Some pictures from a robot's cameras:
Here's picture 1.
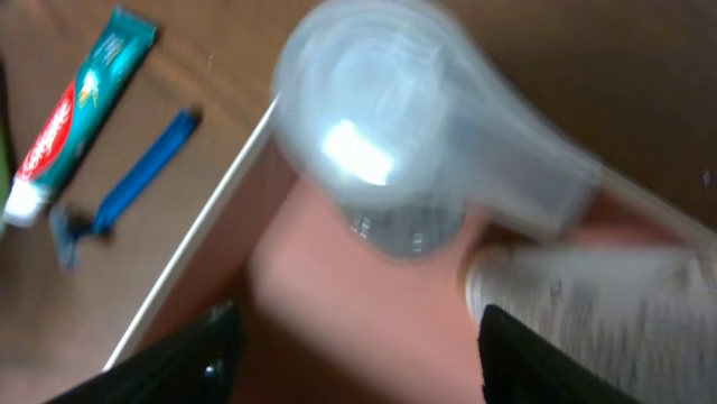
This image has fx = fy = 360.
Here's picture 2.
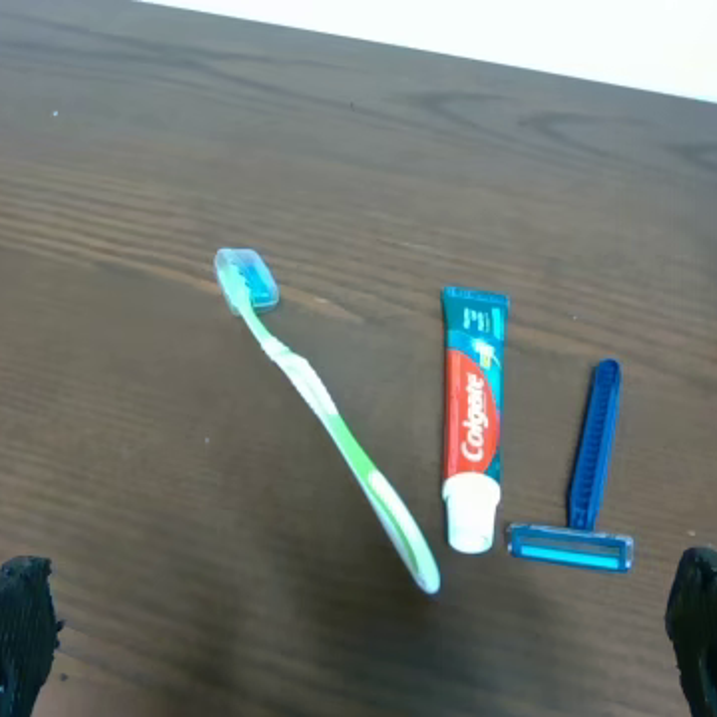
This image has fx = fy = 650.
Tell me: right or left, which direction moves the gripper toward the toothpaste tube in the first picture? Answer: Left.
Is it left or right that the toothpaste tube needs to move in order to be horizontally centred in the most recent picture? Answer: Left.
